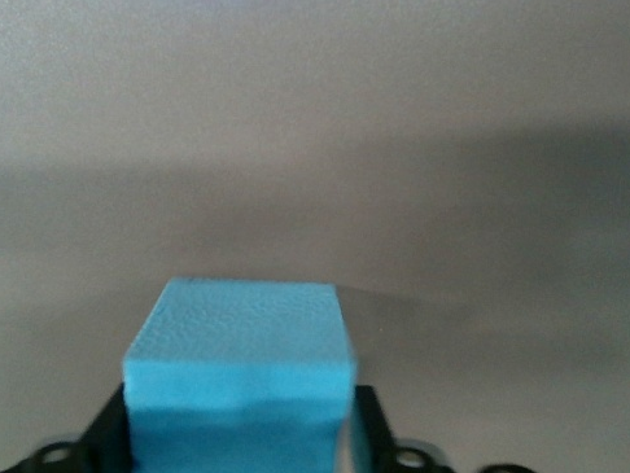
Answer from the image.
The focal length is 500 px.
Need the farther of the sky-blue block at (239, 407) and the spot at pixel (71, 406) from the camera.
That's the spot at pixel (71, 406).
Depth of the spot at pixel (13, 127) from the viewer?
About 15.6 centimetres.
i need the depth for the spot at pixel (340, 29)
About 15.0 centimetres.
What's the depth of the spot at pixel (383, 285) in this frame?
17.9 centimetres or so.
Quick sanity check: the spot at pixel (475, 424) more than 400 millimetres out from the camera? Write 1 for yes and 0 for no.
0
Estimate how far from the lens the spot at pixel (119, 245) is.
The depth is 17.0 centimetres.
